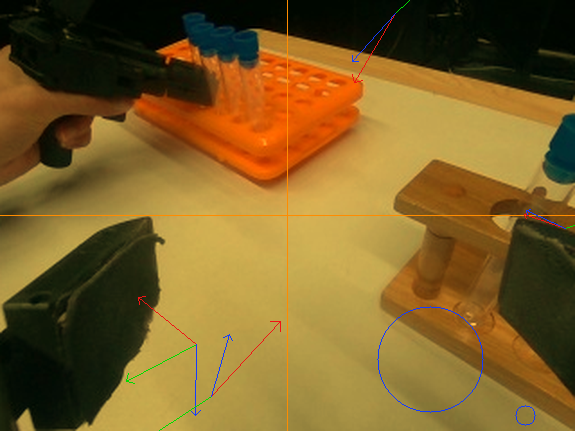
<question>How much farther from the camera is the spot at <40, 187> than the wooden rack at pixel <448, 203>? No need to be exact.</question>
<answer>Around 187mm</answer>
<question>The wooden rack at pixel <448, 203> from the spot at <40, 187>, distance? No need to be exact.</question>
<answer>Around 342mm</answer>
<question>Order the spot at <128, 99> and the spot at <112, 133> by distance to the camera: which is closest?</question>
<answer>The spot at <128, 99></answer>
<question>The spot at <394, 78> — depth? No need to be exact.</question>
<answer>Around 485mm</answer>
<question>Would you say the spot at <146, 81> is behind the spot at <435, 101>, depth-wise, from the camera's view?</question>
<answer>No</answer>
